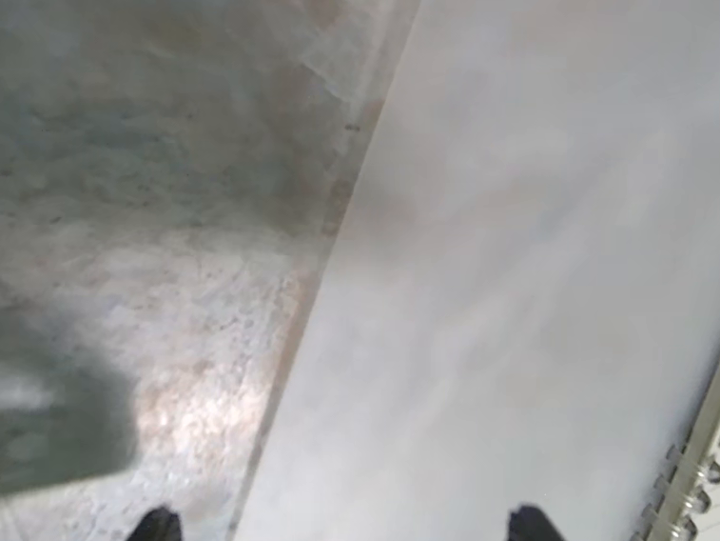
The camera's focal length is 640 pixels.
[request] what is distance of point <327, 260> to the camera
Use centimeters. Number only.
[reply] 11.8
[request] How far into the scene is point <61, 411>, counting from the camera? Use centimeters. Number only.
[reply] 10.4
[request] Give me the depth of point <223, 409>. Use centimeters. Number only.
[reply] 12.0
[request] Work out whether point <596, 60> or point <306, 94> is the more distant one.
[reply] point <596, 60>
[request] Work out which of point <635, 478> and point <514, 109> is closer to the camera.
[reply] point <514, 109>
